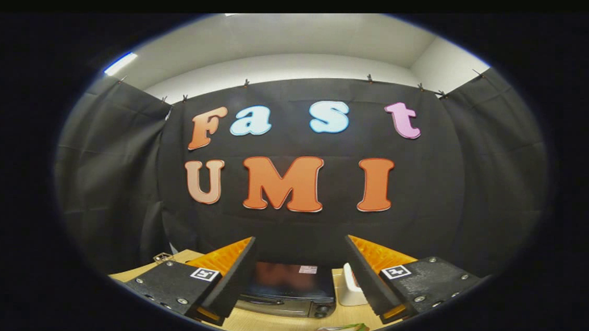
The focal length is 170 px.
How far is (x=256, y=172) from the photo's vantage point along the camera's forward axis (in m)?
0.97

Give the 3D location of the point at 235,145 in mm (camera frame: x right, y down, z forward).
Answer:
(-370, -152, 1031)

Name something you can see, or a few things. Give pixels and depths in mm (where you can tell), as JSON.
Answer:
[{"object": "white container", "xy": [351, 287], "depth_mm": 380}, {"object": "table", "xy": [265, 321]}]

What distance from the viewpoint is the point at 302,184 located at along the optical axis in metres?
0.92

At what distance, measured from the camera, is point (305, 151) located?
0.95 m

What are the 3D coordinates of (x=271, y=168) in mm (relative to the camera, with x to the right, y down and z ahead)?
(-132, 16, 962)

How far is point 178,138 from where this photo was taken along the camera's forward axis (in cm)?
114.3

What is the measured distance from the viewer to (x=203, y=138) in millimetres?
1096

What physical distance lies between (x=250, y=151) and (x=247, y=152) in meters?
0.02

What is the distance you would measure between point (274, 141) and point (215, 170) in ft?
1.46

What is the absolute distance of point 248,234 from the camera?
927 mm

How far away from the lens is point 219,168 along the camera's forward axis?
1027 millimetres

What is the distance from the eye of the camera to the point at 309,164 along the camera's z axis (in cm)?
93.3
